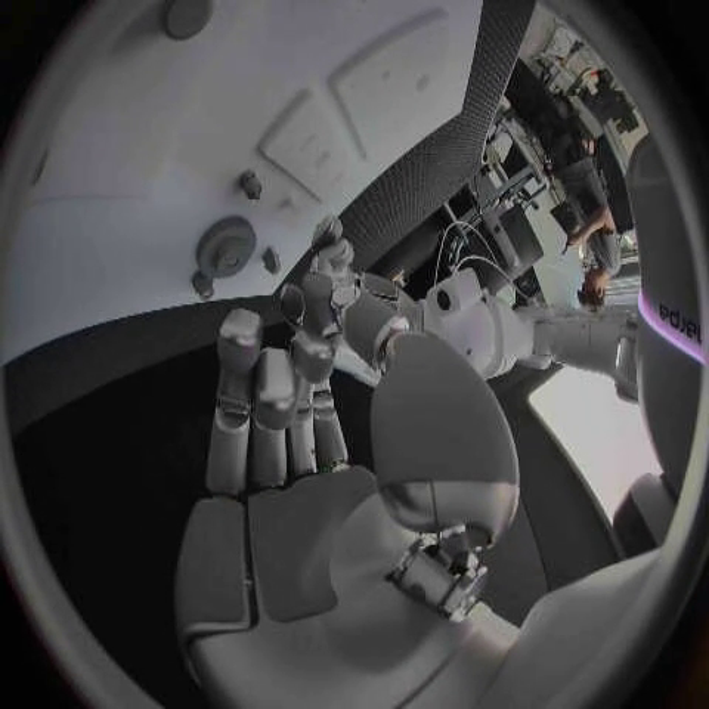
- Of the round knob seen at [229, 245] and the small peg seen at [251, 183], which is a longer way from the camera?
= round knob
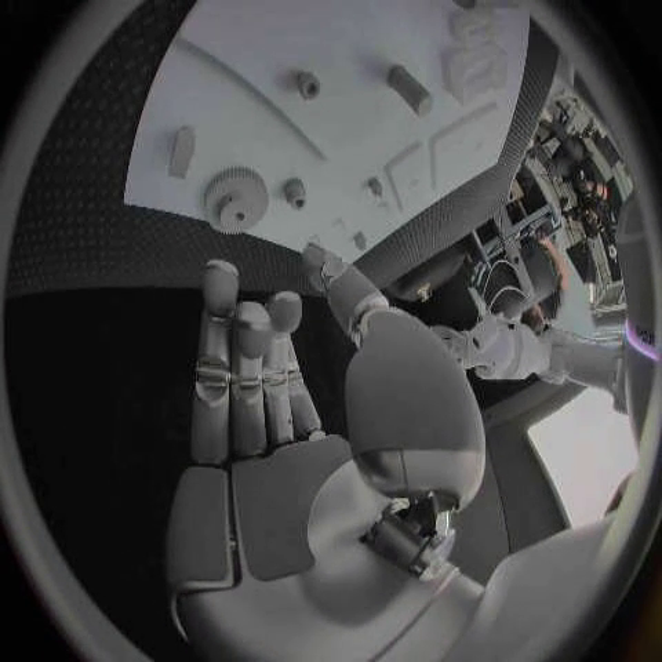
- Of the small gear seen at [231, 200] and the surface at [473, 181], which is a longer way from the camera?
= surface at [473, 181]
